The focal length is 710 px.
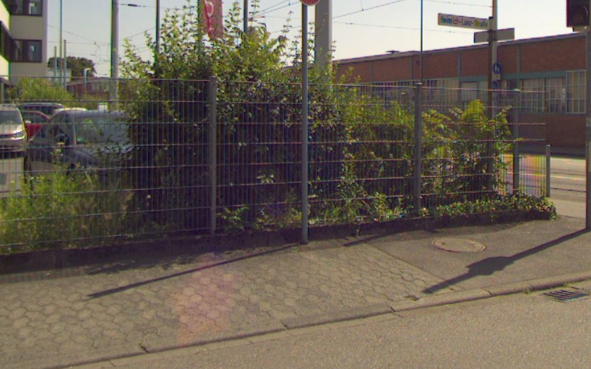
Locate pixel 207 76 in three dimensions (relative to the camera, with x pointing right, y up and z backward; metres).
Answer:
(-0.90, 1.06, -7.27)

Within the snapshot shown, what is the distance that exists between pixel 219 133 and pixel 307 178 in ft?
3.99

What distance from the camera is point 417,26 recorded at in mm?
43510

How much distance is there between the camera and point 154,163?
7247mm

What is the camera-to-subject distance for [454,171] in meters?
8.93

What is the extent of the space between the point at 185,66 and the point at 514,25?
31.9 meters

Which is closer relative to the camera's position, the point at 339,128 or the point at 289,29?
the point at 289,29

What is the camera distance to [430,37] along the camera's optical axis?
4270cm

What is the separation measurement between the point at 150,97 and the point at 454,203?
3.69 m

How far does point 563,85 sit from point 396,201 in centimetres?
2843

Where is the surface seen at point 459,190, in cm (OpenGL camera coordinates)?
(196, -7, -850)

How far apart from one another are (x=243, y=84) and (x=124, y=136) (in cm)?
153

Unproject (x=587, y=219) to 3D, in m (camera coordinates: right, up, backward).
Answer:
(3.27, -0.37, -7.91)

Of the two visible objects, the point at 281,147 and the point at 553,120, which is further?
the point at 553,120

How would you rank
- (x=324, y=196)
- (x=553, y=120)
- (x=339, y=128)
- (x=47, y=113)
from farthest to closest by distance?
(x=553, y=120), (x=339, y=128), (x=324, y=196), (x=47, y=113)

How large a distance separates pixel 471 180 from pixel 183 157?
176 inches

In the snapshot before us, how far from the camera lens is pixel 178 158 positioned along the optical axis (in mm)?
7593

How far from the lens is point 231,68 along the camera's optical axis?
25.0 ft

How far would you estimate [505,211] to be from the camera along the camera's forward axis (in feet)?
26.8

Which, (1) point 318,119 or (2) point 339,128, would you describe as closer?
(1) point 318,119

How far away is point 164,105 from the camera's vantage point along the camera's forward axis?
7677mm

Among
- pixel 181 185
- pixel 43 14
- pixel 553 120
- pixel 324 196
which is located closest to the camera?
pixel 181 185

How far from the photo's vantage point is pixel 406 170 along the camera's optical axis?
8.40 m
